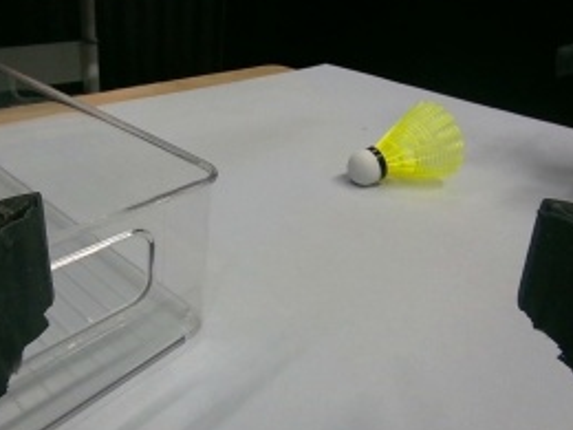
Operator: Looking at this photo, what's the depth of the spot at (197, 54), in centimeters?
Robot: 261.6 cm
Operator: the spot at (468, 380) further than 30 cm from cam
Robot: No
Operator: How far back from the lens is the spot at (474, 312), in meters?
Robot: 0.260 m
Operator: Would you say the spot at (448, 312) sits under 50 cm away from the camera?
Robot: Yes
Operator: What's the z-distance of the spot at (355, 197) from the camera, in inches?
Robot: 14.1 in
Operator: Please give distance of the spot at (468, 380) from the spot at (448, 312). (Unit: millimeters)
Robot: 46 mm
